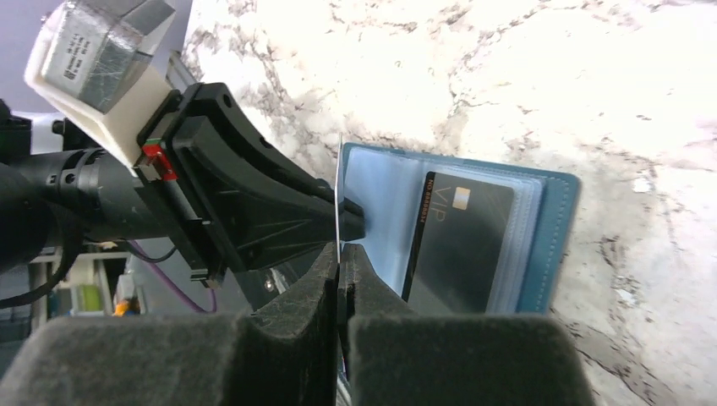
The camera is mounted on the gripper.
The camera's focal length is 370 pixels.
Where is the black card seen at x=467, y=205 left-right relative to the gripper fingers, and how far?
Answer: Best guess: 6.2 centimetres right.
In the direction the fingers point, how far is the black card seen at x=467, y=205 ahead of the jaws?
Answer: 3.9 centimetres in the pointing direction.
